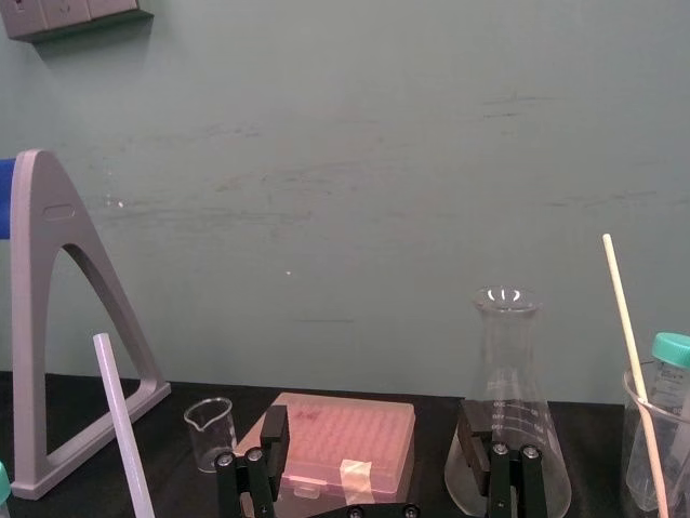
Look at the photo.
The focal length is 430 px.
(1) Can you tell how far the spot at pixel x=312, y=101 is from the camera?
Solution: The camera is 65.3 cm from the spot at pixel x=312, y=101.
(2) How far would I have to move to get from the pink tip box at x=352, y=439 to the spot at pixel x=156, y=296 in a straight line? (Use "None" if it's out of view.)
Solution: I'd say 65.0 cm.
(3) Need depth of the spot at pixel x=194, y=217 from the camera.
Solution: Maybe 76.1 cm.
(4) Where in the image do you see any stirring rod, and how far from the camera (in cm)? (Use "None" if it's out of view.)
Solution: x=122, y=432, 19.3 cm
